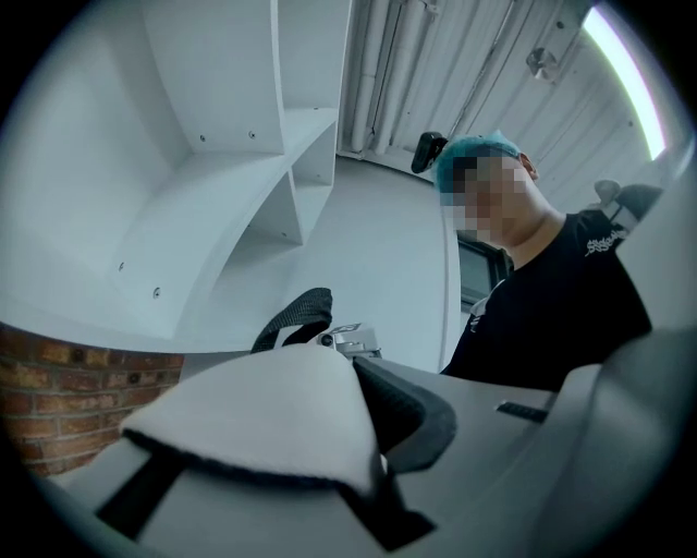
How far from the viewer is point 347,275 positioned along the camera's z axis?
0.849 m

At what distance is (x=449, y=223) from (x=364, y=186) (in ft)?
2.305

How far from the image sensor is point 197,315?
0.149 m

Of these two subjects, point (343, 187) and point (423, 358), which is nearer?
point (423, 358)

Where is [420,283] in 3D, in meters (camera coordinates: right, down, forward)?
(0.410, 0.035, 0.890)

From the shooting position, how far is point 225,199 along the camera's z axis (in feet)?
0.618

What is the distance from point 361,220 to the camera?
39.63 inches

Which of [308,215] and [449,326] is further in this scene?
[449,326]

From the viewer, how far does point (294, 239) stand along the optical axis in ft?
1.557

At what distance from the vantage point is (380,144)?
0.904 meters

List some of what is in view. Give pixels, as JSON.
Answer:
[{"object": "cream padded strap", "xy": [256, 420]}, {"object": "brick wall", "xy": [65, 398]}]

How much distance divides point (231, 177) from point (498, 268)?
7.600ft

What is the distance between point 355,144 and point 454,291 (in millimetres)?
1156

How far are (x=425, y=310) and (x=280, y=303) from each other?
732 millimetres

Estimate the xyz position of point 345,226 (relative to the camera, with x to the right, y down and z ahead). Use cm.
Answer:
(-1.8, -31.3, 97.2)

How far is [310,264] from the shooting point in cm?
84.6

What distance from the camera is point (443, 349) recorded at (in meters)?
0.755

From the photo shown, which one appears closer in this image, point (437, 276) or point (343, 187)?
point (437, 276)
